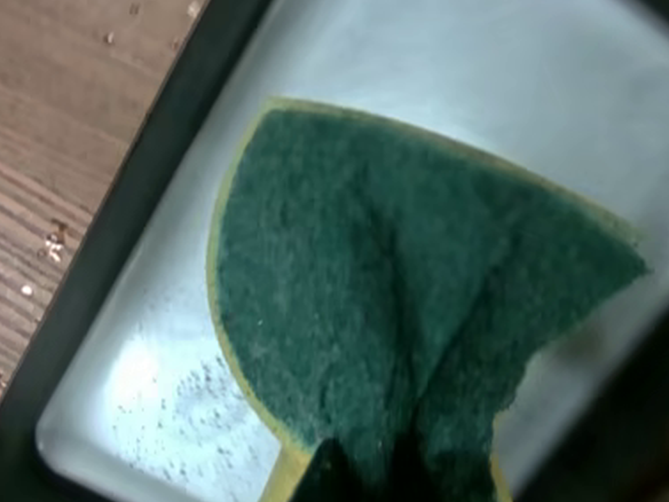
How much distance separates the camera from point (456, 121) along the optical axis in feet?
0.63

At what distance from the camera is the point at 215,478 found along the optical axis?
0.754ft

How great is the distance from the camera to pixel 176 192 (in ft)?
0.67

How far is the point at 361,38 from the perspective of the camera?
187 millimetres

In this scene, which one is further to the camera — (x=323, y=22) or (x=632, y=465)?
(x=632, y=465)

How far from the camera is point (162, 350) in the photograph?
0.710ft

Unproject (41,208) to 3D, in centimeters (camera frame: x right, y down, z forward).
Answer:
(-10.5, -1.5, 21.3)

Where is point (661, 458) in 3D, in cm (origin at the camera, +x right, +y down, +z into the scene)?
(13.2, 8.4, 22.2)

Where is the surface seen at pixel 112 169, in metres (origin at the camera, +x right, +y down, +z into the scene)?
(-0.078, -0.029, 0.208)

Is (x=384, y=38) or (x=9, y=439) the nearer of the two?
(x=384, y=38)

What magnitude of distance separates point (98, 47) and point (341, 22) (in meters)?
0.08

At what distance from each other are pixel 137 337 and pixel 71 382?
1.31 inches

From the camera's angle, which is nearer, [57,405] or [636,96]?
[636,96]

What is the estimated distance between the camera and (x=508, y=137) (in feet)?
0.63

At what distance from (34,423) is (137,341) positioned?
56 millimetres

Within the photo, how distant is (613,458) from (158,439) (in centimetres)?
17.7

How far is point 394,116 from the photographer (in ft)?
0.63

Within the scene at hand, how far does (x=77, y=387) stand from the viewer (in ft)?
0.73

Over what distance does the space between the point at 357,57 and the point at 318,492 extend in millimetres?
149

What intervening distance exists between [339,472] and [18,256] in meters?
0.18

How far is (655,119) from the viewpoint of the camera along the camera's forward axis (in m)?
0.19
